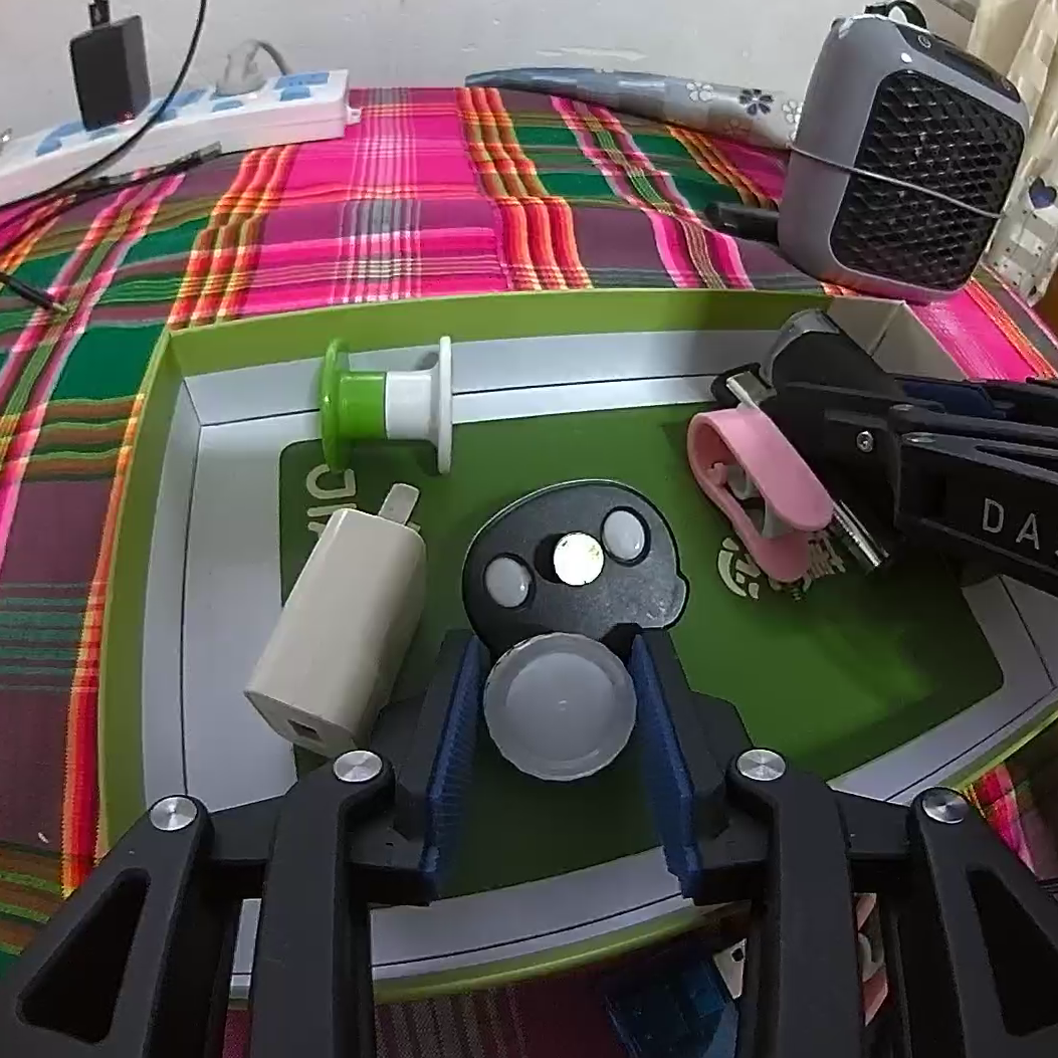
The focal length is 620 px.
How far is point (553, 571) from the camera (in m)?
0.122
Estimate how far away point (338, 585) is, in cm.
9.9
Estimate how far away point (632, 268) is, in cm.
23.7
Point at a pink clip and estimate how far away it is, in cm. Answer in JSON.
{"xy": [733, 437], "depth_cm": 15.0}
